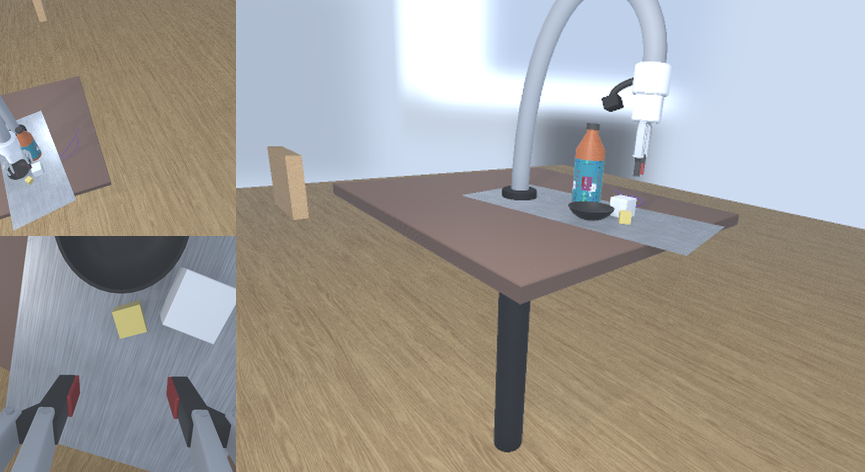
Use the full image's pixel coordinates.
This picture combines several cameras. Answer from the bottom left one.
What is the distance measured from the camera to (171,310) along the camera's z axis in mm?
186

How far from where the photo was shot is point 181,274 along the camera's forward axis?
0.637 feet

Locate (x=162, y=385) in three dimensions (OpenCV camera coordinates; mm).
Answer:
(45, 33, 256)

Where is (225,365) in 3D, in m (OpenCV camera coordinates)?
(0.104, 0.011, 0.242)

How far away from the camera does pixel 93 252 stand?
0.693 feet

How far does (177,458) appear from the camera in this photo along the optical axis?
28.8 cm

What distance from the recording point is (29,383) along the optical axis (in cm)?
27.1

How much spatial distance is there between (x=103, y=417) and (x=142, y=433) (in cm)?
4.8

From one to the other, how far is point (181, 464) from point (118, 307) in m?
0.20

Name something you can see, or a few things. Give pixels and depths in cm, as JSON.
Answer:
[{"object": "block", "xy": [129, 319], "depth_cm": 21.0}, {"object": "bowl", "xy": [122, 251], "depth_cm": 21.1}, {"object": "cube", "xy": [198, 305], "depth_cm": 18.3}]

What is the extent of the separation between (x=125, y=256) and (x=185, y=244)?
0.168 ft

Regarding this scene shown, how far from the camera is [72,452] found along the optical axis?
1.34 m

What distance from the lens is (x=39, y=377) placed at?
26.7cm

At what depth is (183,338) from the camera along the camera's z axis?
23.6cm

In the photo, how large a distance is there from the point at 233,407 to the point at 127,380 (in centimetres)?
11.3
